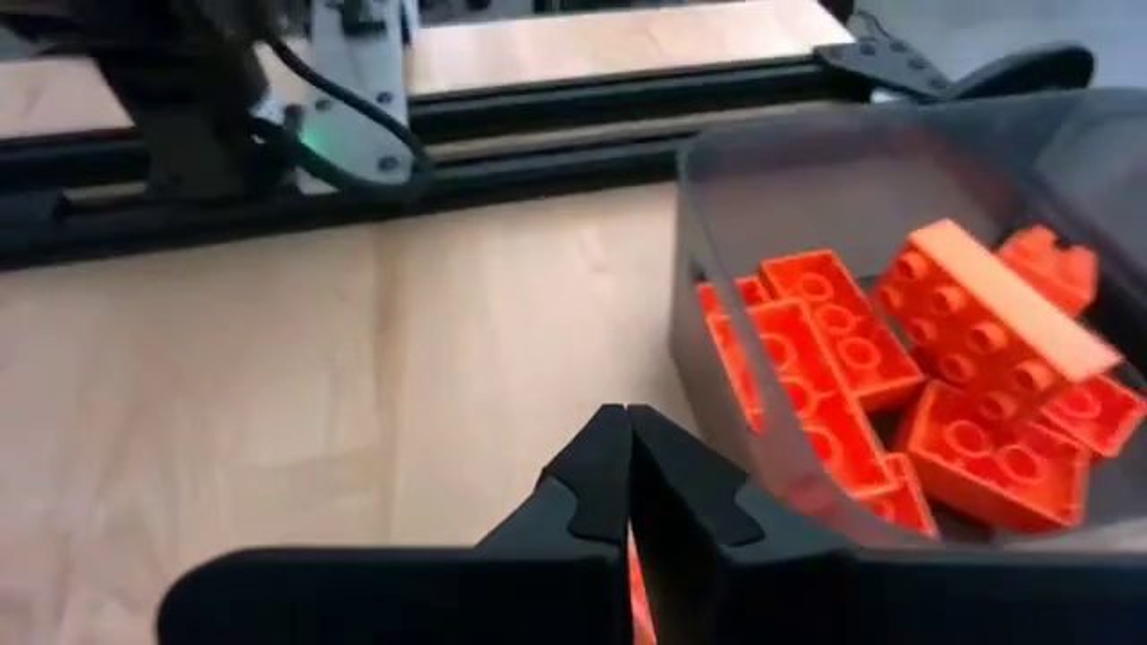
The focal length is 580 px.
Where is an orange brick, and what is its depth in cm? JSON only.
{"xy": [1097, 411], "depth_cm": 18.4}
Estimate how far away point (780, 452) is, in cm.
13.6
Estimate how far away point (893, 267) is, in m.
0.199
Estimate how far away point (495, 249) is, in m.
0.266
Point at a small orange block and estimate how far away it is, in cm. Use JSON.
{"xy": [1006, 475], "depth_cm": 17.3}
